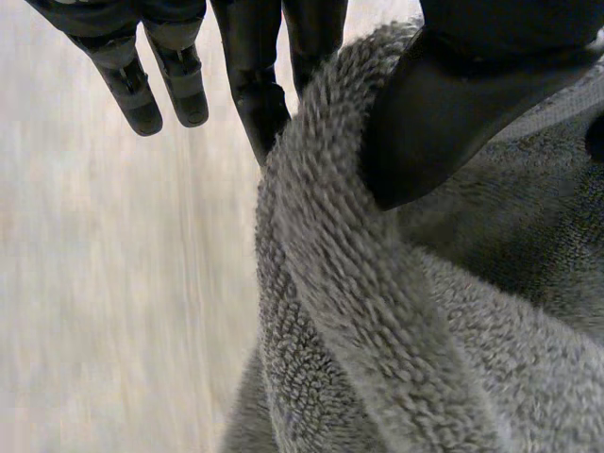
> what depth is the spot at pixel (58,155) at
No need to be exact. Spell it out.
Fifty-five centimetres
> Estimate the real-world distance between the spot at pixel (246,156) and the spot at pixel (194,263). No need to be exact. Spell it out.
Twenty-one centimetres
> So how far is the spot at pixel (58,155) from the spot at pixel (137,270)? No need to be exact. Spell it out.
Twenty-one centimetres
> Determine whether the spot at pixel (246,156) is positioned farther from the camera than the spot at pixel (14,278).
Yes
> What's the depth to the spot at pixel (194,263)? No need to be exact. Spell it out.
Sixty centimetres
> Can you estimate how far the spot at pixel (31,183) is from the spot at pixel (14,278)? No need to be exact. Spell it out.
Fourteen centimetres
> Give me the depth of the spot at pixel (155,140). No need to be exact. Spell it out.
Sixty-one centimetres
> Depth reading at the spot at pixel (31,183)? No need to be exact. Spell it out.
Fifty-three centimetres
